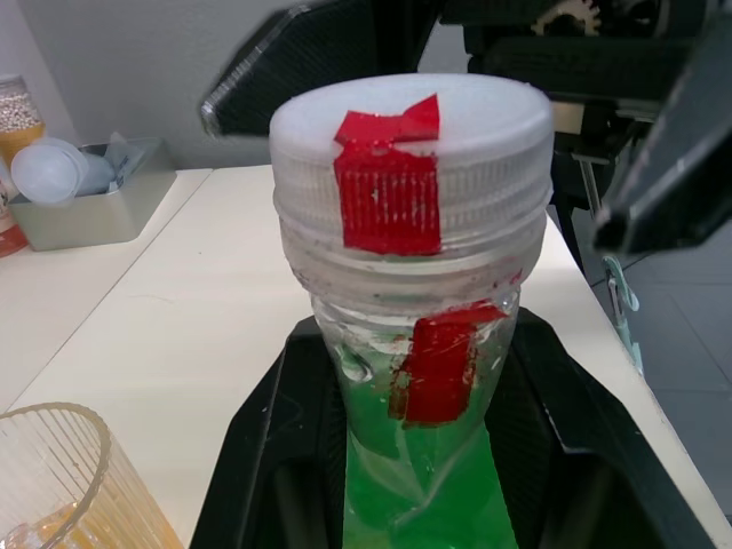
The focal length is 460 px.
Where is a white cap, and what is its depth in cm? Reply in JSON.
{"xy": [492, 148], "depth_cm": 5.1}
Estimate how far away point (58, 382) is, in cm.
31.3
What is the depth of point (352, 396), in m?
0.068
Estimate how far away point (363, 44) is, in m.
0.088
